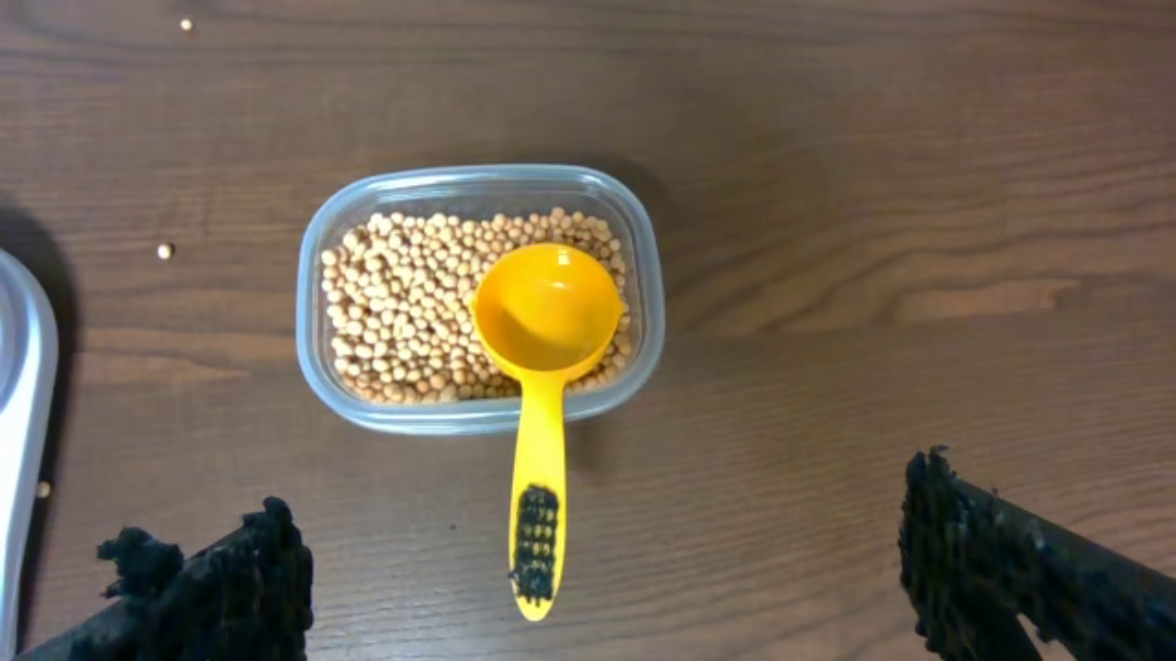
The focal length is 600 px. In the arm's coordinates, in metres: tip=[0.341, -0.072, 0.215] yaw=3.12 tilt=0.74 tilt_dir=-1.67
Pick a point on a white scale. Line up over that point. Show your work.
White scale: pixel (26, 313)
Where the gripper would land: (556, 528)
Error right in the picture: about -0.268 m
Error up in the picture: about 0.098 m
Picture right, in the arm's axes = (cos(yaw), sin(yaw)) = (cos(3.12), sin(3.12)) = (-1.000, 0.022)
Picture up, in the arm's axes = (-sin(yaw), cos(yaw)) = (-0.022, -1.000)
Move = error right * picture right + error up * picture up = -0.268 * (-1.000, 0.022) + 0.098 * (-0.022, -1.000) = (0.266, -0.104) m
Target = tip + move = (0.341, -0.072) + (0.266, -0.104) = (0.607, -0.176) m
Distance to move = sqrt(0.266^2 + (-0.104)^2) = 0.286 m
Already lined up (within 0.02 m)? 0.286 >= 0.02, so no
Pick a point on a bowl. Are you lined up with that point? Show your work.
Bowl: pixel (471, 191)
Where the gripper would land: (556, 528)
Error right in the picture: about -0.043 m
Error up in the picture: about 0.150 m
Picture right, in the arm's axes = (cos(yaw), sin(yaw)) = (cos(3.12), sin(3.12)) = (-1.000, 0.022)
Picture up, in the arm's axes = (-sin(yaw), cos(yaw)) = (-0.022, -1.000)
Move = error right * picture right + error up * picture up = -0.043 * (-1.000, 0.022) + 0.150 * (-0.022, -1.000) = (0.040, -0.151) m
Target = tip + move = (0.341, -0.072) + (0.040, -0.151) = (0.381, -0.223) m
Distance to move = sqrt(0.040^2 + (-0.151)^2) = 0.156 m
Lined up (within 0.02 m)? 0.156 >= 0.02, so no
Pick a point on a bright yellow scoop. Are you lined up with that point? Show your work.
Bright yellow scoop: pixel (544, 305)
Where the gripper would land: (556, 528)
Error right in the picture: about -0.007 m
Error up in the picture: about 0.098 m
Picture right, in the arm's axes = (cos(yaw), sin(yaw)) = (cos(3.12), sin(3.12)) = (-1.000, 0.022)
Picture up, in the arm's axes = (-sin(yaw), cos(yaw)) = (-0.022, -1.000)
Move = error right * picture right + error up * picture up = -0.007 * (-1.000, 0.022) + 0.098 * (-0.022, -1.000) = (0.005, -0.098) m
Target = tip + move = (0.341, -0.072) + (0.005, -0.098) = (0.346, -0.170) m
Distance to move = sqrt(0.005^2 + (-0.098)^2) = 0.098 m
Lined up (within 0.02 m)? 0.098 >= 0.02, so no
